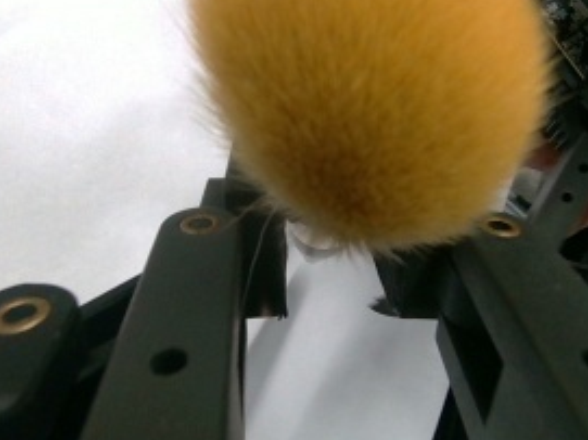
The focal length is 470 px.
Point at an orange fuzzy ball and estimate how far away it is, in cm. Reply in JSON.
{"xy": [369, 37], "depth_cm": 6.0}
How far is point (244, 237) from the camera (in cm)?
8.6
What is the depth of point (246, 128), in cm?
6.7
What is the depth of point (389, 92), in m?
0.062
